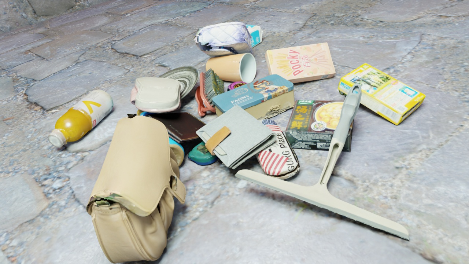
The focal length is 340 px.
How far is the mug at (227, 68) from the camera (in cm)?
90.1
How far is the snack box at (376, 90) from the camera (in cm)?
66.8
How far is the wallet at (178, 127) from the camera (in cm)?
66.8
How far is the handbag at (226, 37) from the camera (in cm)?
94.0
